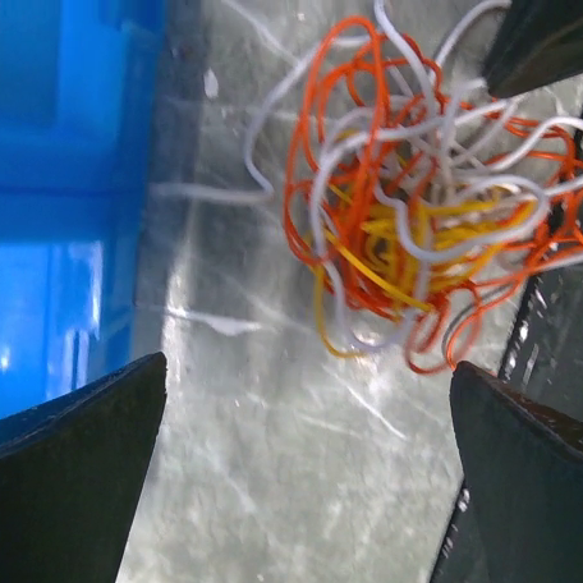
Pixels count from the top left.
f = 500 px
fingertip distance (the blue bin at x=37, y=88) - 13 cm.
